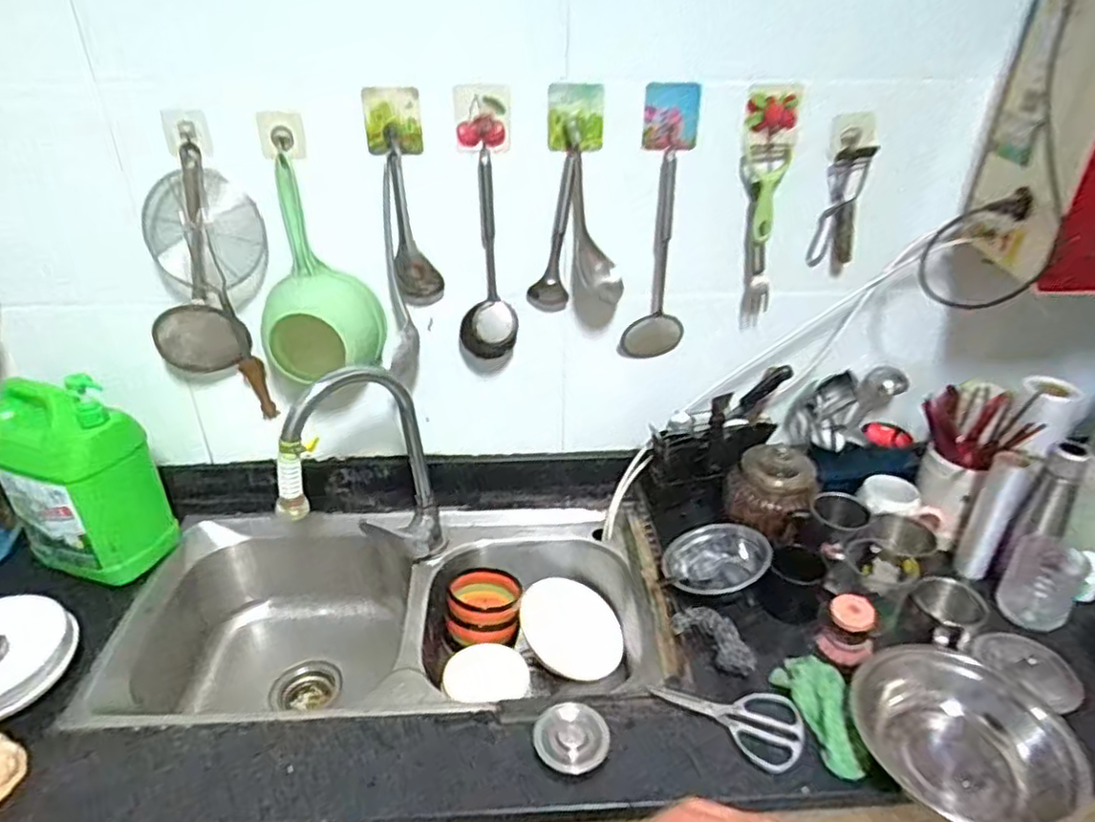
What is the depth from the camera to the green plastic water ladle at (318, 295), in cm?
96.4
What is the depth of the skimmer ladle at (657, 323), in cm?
101.0
